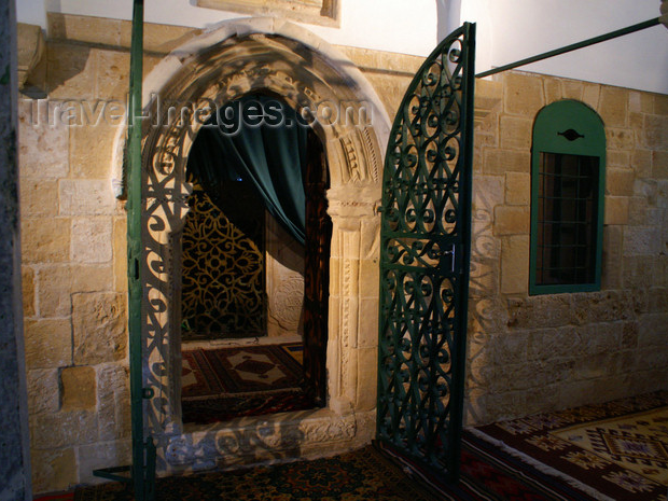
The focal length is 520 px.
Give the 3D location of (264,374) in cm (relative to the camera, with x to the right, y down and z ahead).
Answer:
(-61, 108, 451)

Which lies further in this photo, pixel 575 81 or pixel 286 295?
pixel 286 295

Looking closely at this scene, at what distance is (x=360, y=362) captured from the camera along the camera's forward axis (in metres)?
3.12

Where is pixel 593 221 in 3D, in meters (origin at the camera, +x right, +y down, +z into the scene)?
(1.97, -0.22, 3.93)

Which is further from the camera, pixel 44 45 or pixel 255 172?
pixel 255 172

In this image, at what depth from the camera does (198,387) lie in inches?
163

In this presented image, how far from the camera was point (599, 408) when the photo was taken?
12.7 feet

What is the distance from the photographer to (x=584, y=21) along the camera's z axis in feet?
12.0

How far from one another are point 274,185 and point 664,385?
12.7 ft

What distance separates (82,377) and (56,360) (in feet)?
0.49

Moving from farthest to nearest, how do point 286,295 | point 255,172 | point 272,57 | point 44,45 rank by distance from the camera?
point 286,295
point 255,172
point 272,57
point 44,45

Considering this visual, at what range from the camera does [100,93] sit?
251 cm

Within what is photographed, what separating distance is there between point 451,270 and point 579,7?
7.96ft

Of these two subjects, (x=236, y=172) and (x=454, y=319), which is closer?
(x=454, y=319)

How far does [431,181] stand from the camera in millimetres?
2605

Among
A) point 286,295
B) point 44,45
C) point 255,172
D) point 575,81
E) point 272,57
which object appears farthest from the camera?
point 286,295

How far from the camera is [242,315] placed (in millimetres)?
5828

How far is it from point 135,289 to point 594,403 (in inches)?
138

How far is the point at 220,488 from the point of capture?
2643 millimetres

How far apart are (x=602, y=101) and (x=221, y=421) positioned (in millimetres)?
3469

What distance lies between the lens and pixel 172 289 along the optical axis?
8.99ft

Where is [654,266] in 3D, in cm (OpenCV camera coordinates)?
(257, 13, 413)

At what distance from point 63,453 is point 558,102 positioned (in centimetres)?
373
